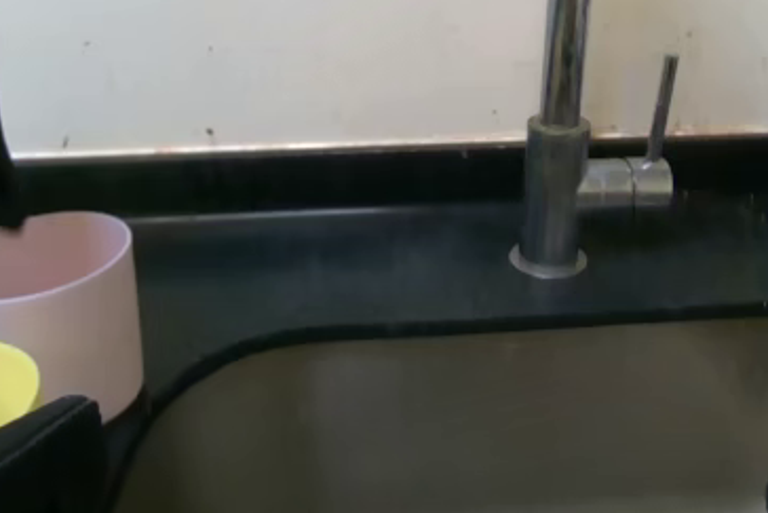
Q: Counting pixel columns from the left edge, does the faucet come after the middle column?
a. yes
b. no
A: a
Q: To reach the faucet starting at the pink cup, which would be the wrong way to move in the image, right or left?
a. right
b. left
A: b
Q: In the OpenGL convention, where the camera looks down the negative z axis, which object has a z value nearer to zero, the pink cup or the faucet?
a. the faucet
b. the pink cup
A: b
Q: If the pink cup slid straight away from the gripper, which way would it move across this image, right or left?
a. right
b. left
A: b
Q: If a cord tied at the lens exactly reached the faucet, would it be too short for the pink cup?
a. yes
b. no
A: b
